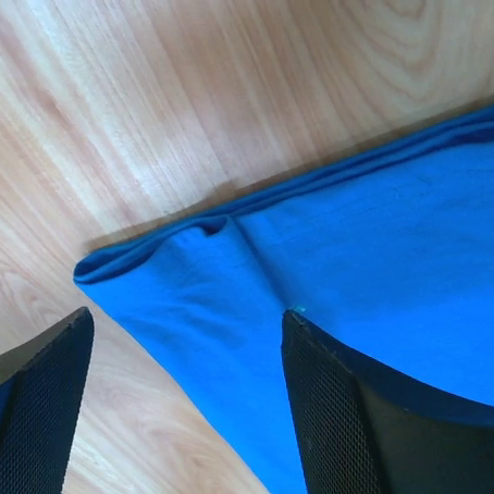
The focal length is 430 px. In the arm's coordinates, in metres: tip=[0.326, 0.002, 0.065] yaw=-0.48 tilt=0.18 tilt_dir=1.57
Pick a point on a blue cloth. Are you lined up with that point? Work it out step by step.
Blue cloth: pixel (397, 244)
Where the gripper would land: (196, 236)
Offset right in the image ~ 0.086 m
Offset up in the image ~ 0.003 m
Image right, in the arm's axes = (cos(yaw), sin(yaw)) = (cos(-0.48), sin(-0.48)) = (0.887, -0.462)
Image up, in the arm's axes = (-sin(yaw), cos(yaw)) = (0.462, 0.887)
Move = offset right * image right + offset up * image up = 0.086 * (0.887, -0.462) + 0.003 * (0.462, 0.887) = (0.078, -0.037) m
Target = tip + move = (0.326, 0.002) + (0.078, -0.037) = (0.404, -0.035) m
Distance to move = sqrt(0.078**2 + (-0.037)**2) = 0.086 m
Lined up (within 0.02 m)? 0.086 >= 0.02, so no
